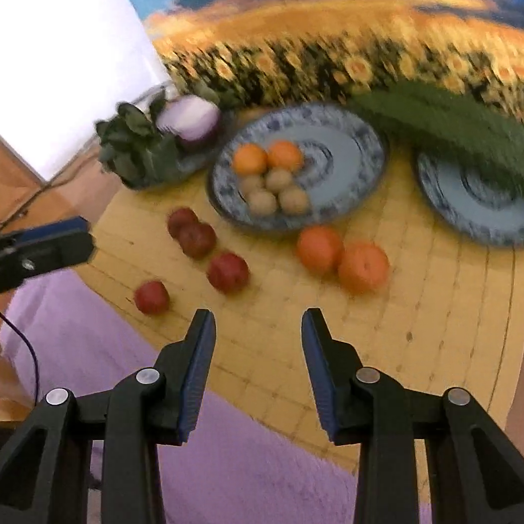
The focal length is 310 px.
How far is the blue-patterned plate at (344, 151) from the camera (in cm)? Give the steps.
True span ≈ 16.9 cm
Opposite edges: (207, 190), (386, 145)
Span in pixels = sqrt((386 - 207)^2 + (190 - 145)^2) = 185 px
Distance = focal length * true span / span in pixels = 310 * 16.9 / 185 = 28.3 cm
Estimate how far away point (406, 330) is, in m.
0.18
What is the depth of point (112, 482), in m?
0.04
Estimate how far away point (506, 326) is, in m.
0.15
